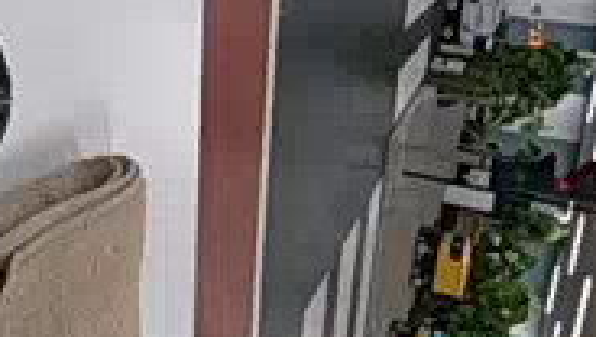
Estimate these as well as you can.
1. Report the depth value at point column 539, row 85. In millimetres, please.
9284 millimetres
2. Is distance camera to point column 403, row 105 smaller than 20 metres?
yes
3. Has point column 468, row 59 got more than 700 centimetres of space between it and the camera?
yes
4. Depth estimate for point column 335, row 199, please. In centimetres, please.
512.1 centimetres
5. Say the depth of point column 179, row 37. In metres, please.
0.491 metres
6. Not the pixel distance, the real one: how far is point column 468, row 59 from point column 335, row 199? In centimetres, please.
506.2 centimetres
